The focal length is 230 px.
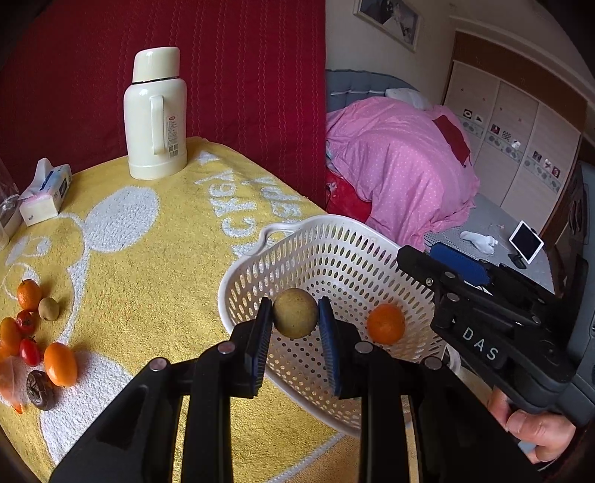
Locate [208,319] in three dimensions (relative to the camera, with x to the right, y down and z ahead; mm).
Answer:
(-82, 72, 193)

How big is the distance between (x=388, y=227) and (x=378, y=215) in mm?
76

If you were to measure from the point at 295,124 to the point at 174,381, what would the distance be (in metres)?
1.144

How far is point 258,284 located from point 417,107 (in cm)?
209.2

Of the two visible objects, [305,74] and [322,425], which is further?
[305,74]

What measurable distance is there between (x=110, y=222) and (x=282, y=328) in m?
0.296

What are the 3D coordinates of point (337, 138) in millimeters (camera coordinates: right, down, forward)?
(240, -623, 1274)

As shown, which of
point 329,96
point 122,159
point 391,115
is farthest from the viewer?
point 329,96

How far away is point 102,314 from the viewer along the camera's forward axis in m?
0.161

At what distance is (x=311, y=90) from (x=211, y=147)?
80.7 centimetres

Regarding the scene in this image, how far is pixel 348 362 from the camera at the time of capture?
0.075 m

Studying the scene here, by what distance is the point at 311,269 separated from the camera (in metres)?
0.235

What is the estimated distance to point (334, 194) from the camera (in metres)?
1.301

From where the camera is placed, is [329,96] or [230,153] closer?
[230,153]

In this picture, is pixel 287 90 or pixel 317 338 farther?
pixel 287 90

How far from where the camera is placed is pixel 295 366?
0.175 meters

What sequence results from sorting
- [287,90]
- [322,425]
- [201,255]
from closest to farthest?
[322,425]
[201,255]
[287,90]

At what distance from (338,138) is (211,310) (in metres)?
1.309

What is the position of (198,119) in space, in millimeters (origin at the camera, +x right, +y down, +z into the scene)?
(-392, -487, 762)

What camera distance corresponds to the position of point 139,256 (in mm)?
225

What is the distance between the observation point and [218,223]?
292 millimetres

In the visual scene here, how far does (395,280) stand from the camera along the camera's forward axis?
0.701 feet

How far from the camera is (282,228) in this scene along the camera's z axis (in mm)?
192
